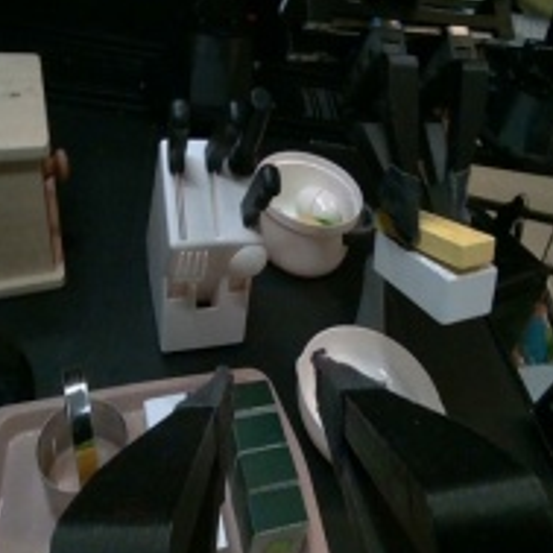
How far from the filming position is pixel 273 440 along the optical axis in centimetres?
29.9

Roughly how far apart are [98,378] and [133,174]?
9.40 inches

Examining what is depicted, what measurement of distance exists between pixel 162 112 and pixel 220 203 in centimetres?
32.4

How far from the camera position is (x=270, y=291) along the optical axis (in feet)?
1.48

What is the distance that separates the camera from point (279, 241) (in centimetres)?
45.0

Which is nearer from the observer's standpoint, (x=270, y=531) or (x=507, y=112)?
(x=270, y=531)

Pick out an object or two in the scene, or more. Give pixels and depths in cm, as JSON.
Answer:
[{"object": "white rack", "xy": [197, 241], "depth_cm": 32.5}, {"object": "pink tray", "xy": [10, 507], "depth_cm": 27.8}]

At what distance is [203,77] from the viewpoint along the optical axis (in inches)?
24.01

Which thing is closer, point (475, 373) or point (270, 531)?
point (270, 531)

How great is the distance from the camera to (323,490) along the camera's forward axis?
329mm

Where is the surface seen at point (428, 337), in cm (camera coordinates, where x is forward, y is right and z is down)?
(44.8, 14.8, 4.5)

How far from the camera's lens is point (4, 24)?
2.358ft

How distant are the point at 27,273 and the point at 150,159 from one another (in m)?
0.21

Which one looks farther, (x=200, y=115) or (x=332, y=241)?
(x=200, y=115)

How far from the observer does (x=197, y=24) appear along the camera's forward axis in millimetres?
600

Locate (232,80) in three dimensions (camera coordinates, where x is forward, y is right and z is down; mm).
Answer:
(619, -58, -195)

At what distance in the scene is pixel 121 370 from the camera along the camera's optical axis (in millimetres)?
364

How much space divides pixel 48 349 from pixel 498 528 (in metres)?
0.37
